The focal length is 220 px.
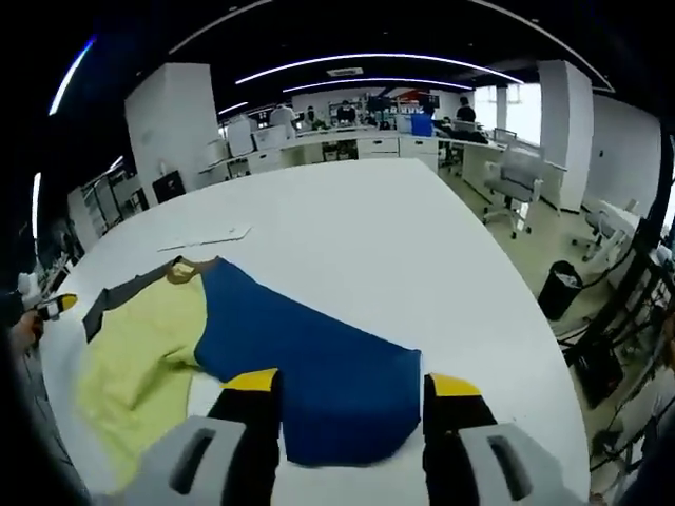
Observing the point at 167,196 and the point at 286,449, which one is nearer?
the point at 286,449

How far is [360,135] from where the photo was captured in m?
1.959

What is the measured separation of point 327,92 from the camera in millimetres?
4161

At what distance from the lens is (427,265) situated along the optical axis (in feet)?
0.860

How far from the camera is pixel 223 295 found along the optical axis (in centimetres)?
24.8

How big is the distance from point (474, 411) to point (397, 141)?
2217 millimetres

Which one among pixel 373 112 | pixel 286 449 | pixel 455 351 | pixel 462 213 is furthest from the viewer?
pixel 373 112

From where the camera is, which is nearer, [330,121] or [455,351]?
[455,351]

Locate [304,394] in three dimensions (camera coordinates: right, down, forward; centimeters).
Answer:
(-3.4, 9.6, 15.1)

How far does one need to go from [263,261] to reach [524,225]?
8.295 ft

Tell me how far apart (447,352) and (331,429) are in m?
0.116

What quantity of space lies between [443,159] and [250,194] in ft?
13.575

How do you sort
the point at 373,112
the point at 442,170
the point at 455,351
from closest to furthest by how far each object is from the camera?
the point at 455,351 < the point at 442,170 < the point at 373,112

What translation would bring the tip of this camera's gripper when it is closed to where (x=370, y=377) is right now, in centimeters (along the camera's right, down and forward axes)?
(0.6, 2.6, 2.8)

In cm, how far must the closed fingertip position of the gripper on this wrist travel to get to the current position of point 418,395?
4.9

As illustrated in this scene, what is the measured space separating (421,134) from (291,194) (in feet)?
6.551

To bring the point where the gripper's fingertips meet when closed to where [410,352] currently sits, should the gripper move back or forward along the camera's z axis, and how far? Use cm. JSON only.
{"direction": "forward", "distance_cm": 4.4}

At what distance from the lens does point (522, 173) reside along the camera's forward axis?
1.554m

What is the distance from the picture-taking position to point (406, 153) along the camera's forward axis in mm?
1879

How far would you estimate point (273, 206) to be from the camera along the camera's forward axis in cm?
46.9

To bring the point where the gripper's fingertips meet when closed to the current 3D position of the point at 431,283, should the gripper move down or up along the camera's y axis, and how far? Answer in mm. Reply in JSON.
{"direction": "up", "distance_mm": 42}

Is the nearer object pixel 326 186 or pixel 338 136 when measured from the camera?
pixel 326 186

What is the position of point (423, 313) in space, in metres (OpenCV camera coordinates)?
(0.075, 0.042, 0.209)

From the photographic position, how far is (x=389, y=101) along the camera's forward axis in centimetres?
391.4

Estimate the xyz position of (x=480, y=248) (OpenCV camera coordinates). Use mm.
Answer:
(188, -32, 277)

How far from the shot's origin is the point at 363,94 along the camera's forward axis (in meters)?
4.190

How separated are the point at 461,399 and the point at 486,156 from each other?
292.4 centimetres
